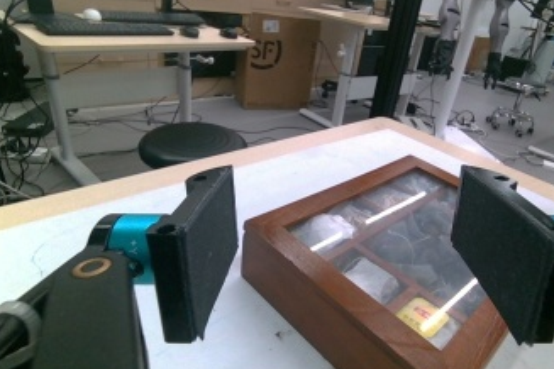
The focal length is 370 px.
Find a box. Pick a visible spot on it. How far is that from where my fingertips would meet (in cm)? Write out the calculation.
Where the fingertips would meet: pixel (344, 212), depth ≈ 11.4 cm
Box: pixel (275, 65), depth ≈ 270.9 cm
Ahead = object depth − fingertip depth = 270.9 − 11.4 = 259.5 cm
Right of the fingertips ≈ -29.2 cm
Down from the fingertips ≈ -91.3 cm
Distance = √(ahead² + right² + down²) = √(259.5² + (-29.2)² + (-91.3)²) = 276.6 cm
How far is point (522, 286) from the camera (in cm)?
7.8
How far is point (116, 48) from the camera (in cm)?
119.8
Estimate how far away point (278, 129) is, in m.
2.551
